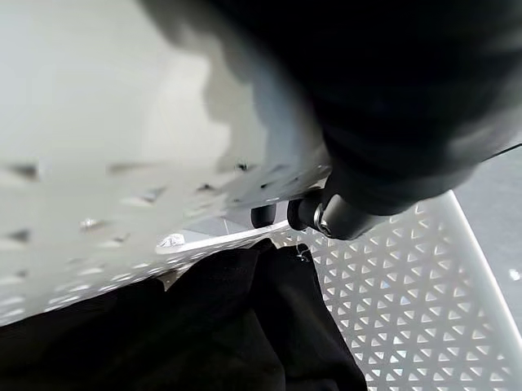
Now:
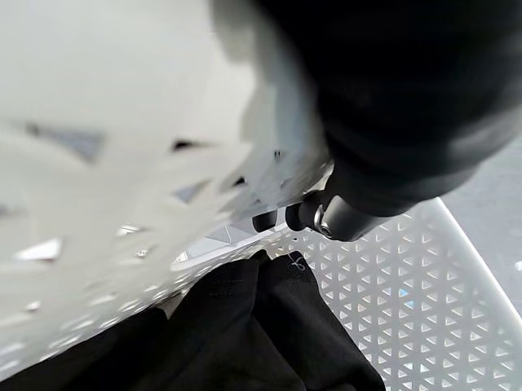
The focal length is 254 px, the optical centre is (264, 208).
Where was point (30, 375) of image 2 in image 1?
on the gripper
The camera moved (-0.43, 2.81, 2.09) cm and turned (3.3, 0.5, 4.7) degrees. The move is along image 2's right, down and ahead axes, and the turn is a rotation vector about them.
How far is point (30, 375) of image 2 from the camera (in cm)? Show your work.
Match in image 1: it moves with the camera, so can't triangulate
Depth ≈ 9.7 cm
